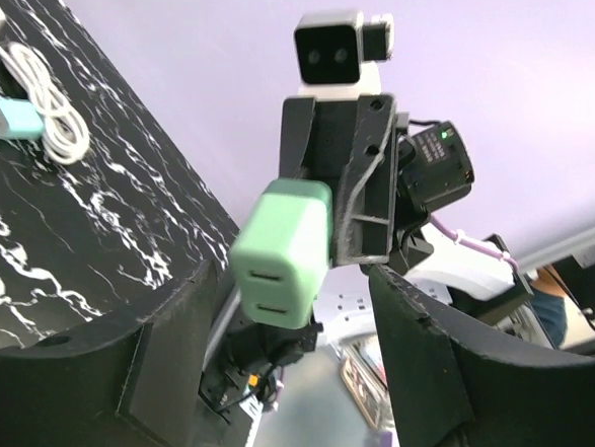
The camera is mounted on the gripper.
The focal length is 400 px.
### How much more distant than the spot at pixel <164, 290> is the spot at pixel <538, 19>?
49.0 cm.

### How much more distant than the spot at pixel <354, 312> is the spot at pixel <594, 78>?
9.3 cm.

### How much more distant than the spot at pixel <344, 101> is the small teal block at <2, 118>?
17.7 cm.

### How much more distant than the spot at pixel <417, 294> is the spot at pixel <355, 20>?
13.3 cm.

